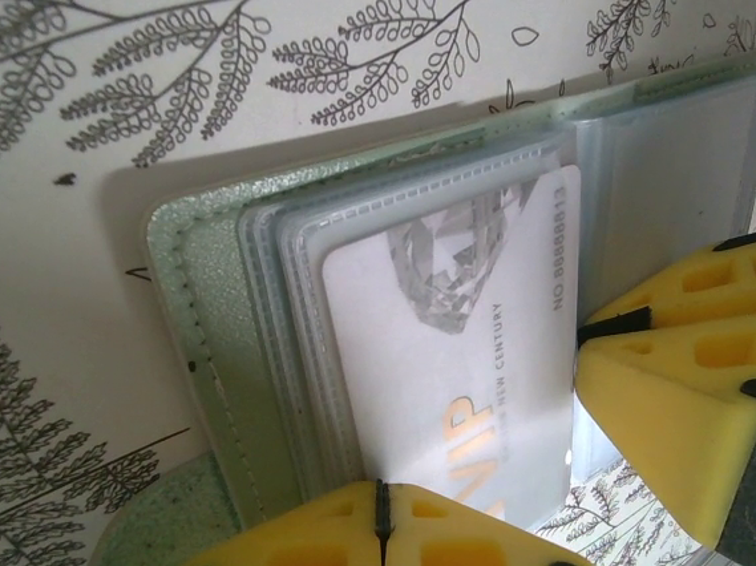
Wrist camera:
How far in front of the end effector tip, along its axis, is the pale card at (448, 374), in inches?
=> 0.4 in
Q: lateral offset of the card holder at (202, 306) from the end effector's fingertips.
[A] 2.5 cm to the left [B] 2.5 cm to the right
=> A
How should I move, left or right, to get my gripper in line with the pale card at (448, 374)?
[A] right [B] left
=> A
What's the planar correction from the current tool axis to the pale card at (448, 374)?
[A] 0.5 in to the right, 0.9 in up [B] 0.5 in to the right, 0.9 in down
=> A
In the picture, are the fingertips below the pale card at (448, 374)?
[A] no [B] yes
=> B
